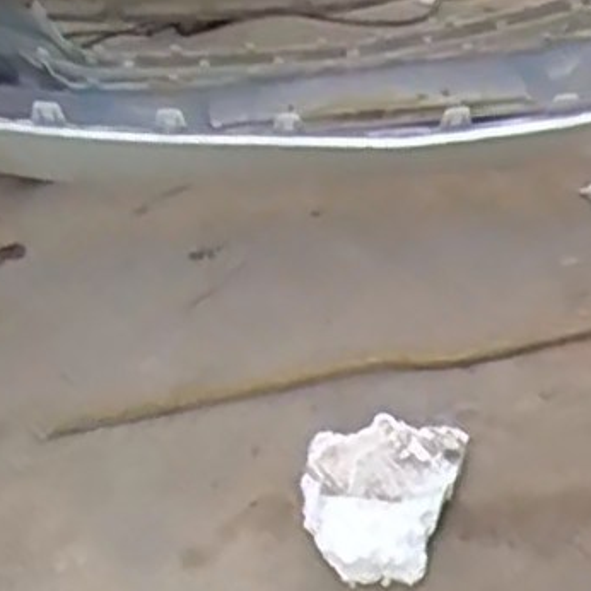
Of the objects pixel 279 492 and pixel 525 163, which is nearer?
pixel 279 492

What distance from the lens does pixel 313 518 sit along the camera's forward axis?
0.926 m

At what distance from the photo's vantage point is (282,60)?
1.685m

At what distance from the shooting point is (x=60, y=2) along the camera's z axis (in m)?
1.713

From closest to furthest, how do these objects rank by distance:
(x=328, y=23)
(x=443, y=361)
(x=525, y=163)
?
1. (x=443, y=361)
2. (x=525, y=163)
3. (x=328, y=23)

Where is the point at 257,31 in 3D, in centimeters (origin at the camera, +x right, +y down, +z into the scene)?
(-5.8, -39.1, 173.5)

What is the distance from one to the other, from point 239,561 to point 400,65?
0.938m

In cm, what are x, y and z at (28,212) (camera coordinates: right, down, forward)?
(-32.9, -10.2, 141.8)

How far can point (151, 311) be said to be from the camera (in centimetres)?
123.4

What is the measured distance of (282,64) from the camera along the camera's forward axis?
167.9cm

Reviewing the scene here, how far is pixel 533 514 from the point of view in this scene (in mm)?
971

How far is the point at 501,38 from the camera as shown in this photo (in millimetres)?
1685

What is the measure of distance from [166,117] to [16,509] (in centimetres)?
54.9

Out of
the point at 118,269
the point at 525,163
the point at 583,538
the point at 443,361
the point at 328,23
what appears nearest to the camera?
the point at 583,538

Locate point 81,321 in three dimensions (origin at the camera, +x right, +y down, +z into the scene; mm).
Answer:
(-224, 28, 1200)

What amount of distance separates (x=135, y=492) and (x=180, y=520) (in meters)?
0.056

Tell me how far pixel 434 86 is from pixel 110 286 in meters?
0.594

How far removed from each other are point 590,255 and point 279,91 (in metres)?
0.528

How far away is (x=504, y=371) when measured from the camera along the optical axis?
3.756ft

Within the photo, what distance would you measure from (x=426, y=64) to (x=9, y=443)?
885 mm

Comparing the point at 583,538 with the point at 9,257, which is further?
the point at 9,257

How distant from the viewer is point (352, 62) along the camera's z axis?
1716mm
